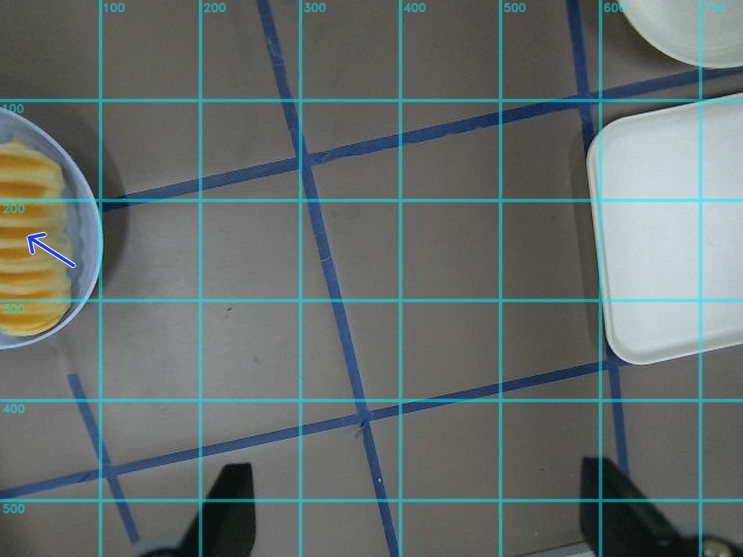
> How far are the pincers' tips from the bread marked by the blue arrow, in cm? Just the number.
38.6
